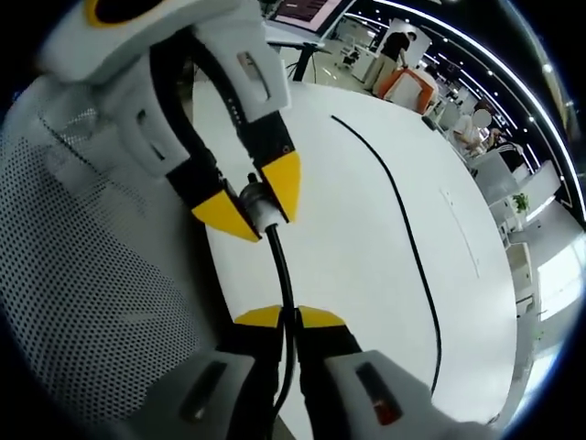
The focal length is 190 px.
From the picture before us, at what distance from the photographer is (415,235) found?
0.305 meters

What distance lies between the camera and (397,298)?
23.7 centimetres

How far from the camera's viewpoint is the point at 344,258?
0.242m

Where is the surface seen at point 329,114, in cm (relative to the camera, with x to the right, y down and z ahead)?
(8.5, -25.8, 40.8)

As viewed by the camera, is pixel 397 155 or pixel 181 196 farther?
pixel 397 155

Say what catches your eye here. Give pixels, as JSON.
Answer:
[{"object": "cable gland", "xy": [259, 203]}]

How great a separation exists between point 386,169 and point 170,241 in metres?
0.406

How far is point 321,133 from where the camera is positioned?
1.169ft

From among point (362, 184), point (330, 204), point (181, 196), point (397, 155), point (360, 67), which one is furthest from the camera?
point (360, 67)

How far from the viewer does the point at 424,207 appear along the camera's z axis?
0.355 m

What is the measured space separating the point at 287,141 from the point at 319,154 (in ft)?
0.804

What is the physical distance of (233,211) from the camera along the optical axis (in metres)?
0.100

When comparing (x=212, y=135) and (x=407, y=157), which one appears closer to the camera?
(x=212, y=135)

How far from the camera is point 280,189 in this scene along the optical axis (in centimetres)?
10.6

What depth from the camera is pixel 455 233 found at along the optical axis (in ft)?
1.190

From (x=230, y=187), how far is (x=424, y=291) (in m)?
0.327

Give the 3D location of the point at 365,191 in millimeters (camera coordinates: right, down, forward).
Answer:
(124, -52, 313)

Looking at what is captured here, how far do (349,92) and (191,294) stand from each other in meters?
0.709
